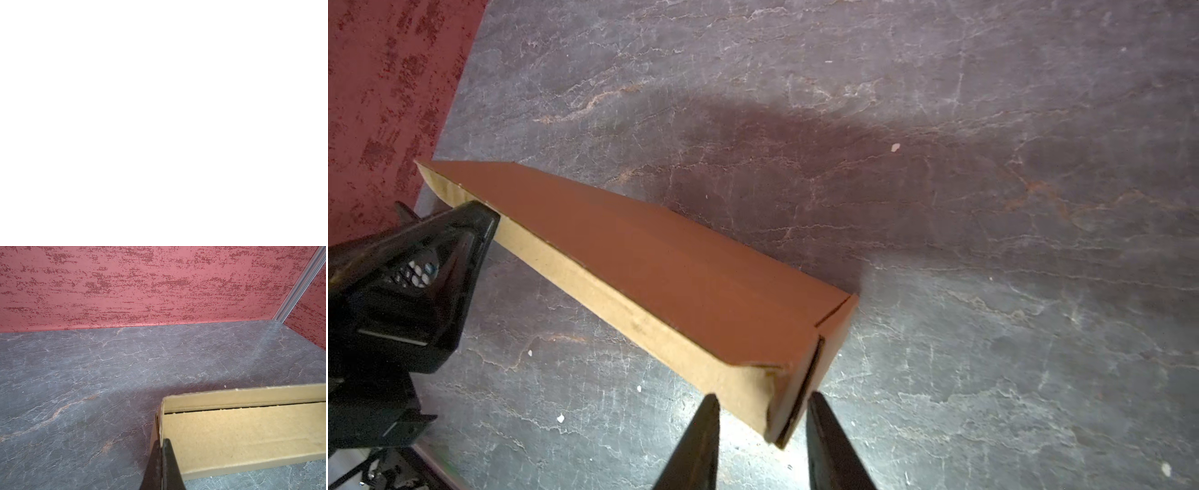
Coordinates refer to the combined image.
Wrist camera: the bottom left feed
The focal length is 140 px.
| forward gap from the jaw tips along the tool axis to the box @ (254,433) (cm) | 2 |
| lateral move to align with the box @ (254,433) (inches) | 3 to the right |
